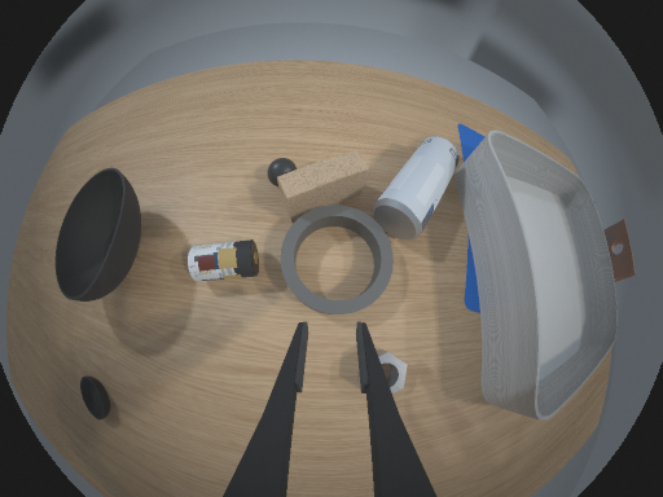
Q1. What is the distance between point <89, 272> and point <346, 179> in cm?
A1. 33.3 centimeters

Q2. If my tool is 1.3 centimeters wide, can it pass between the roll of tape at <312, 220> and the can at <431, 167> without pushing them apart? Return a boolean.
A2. False

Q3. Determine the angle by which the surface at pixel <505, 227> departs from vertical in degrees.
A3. 0 degrees

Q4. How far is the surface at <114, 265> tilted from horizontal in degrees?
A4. 82 degrees

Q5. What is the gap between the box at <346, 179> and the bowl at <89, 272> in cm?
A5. 15.0 centimeters

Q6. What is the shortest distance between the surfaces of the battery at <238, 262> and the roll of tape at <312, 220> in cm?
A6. 2.2 centimeters

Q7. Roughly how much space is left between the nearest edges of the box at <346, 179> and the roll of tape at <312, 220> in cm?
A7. 0.6 centimeters

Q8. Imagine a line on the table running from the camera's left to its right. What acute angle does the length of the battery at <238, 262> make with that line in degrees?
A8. 8 degrees

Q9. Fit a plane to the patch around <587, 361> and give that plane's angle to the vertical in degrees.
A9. 0 degrees

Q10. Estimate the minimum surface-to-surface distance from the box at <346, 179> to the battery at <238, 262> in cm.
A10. 4.1 centimeters

